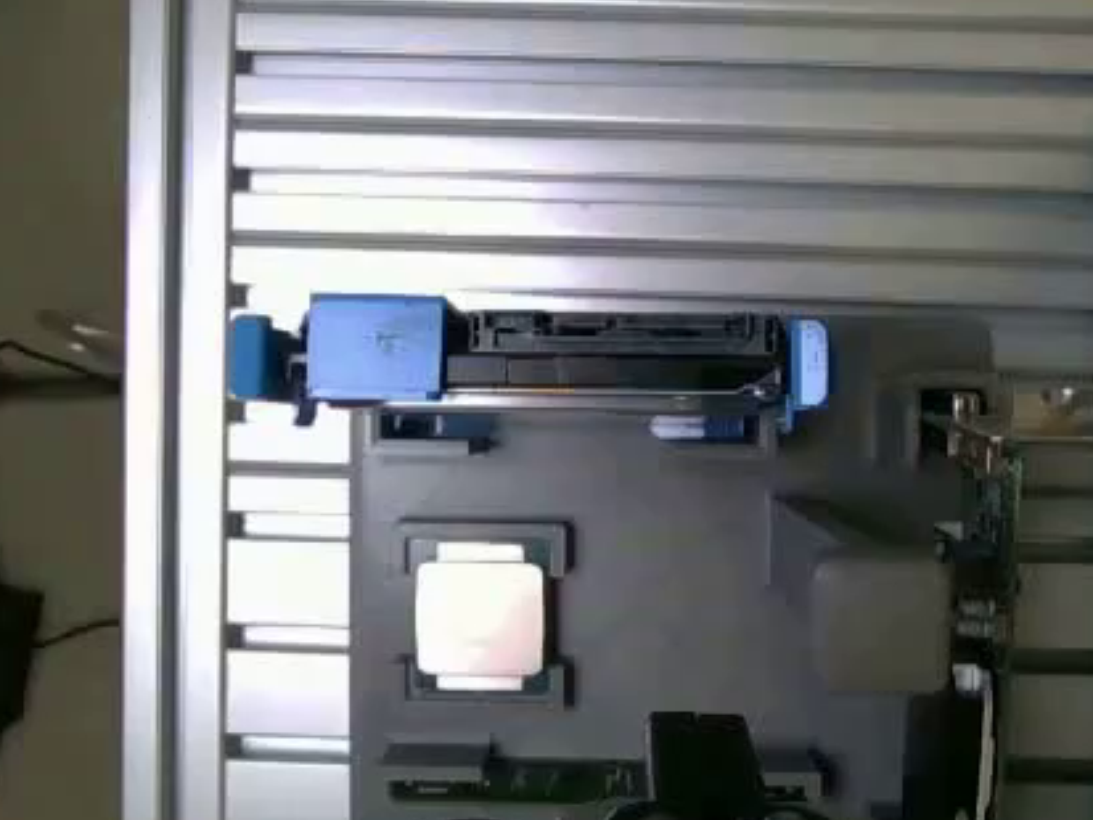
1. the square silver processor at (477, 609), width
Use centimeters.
About 4.2 centimetres
